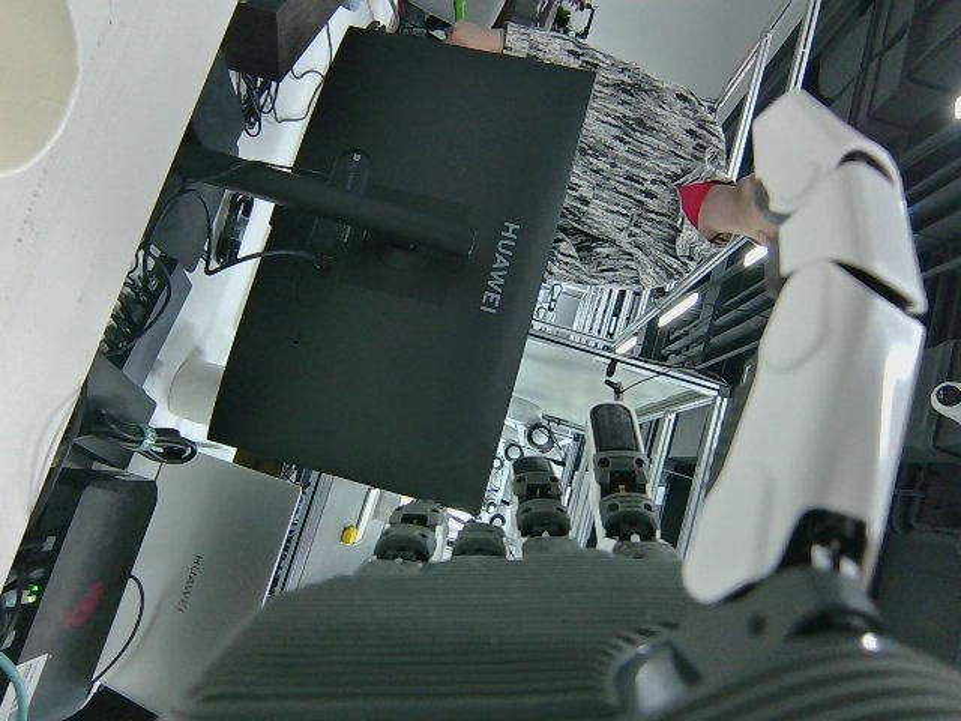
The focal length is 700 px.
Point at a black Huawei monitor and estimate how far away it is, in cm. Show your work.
Position in the image: (371, 367)
Opposite edges: (342, 476), (458, 48)
Size in the image = √((458 − 342)² + (476 − 48)²) = 443 px
Real size ≈ 52.2 cm
Distance = focal length × real size ÷ size in the image = 700 × 52.2 ÷ 443 = 82.5 cm
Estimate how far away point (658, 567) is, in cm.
11.6
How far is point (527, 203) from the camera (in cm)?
78.3
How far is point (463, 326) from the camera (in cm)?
75.5
